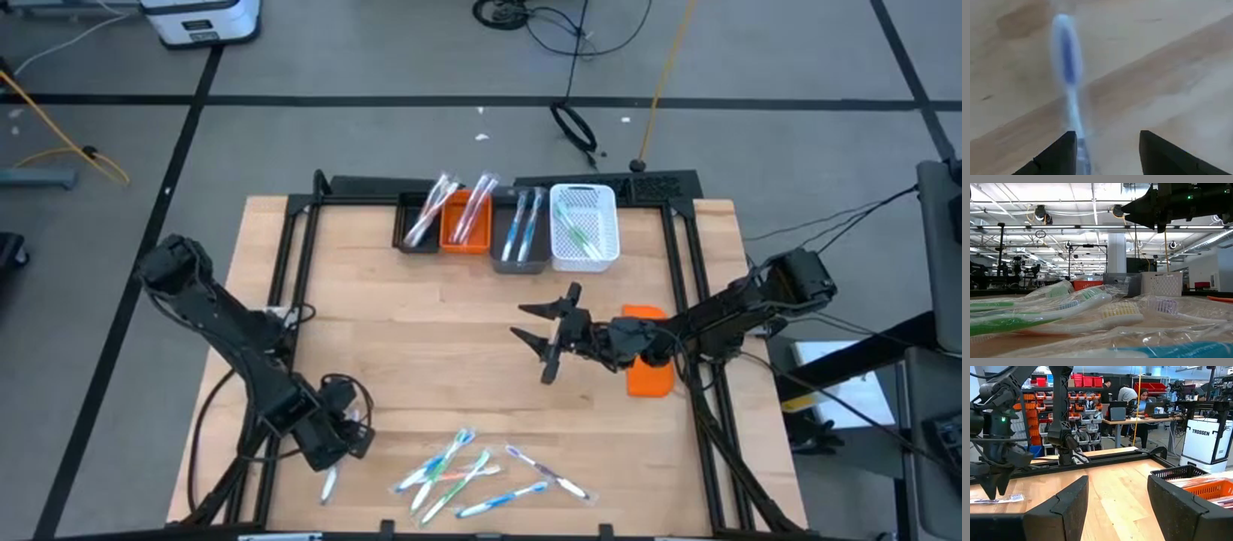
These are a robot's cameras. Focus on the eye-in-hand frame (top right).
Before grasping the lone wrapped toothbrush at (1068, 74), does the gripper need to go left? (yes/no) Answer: yes
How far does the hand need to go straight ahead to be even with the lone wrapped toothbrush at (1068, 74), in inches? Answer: 0.7in
